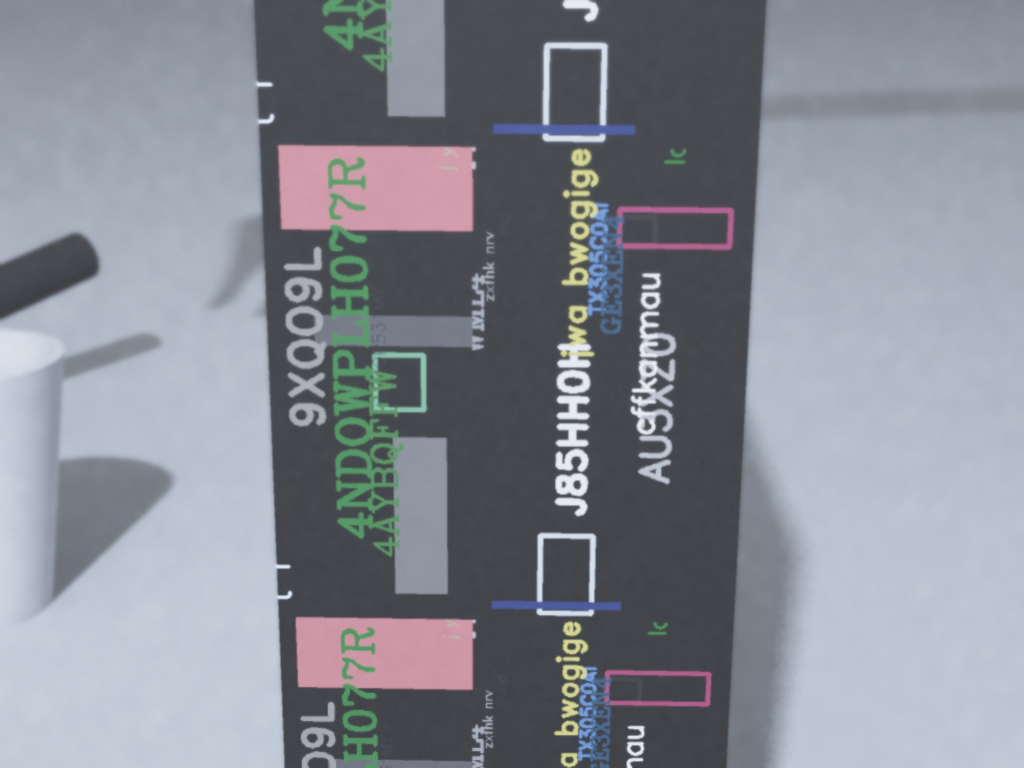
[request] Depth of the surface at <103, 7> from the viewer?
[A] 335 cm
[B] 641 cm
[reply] A
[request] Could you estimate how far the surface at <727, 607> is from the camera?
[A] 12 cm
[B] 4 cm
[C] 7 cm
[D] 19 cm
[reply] D
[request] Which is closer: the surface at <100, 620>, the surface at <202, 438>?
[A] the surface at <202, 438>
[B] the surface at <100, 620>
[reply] B
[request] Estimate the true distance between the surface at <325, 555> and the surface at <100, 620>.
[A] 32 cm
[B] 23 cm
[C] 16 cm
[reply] A
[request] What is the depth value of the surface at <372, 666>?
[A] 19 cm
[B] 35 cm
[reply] A
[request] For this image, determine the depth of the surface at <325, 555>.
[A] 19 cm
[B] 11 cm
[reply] A
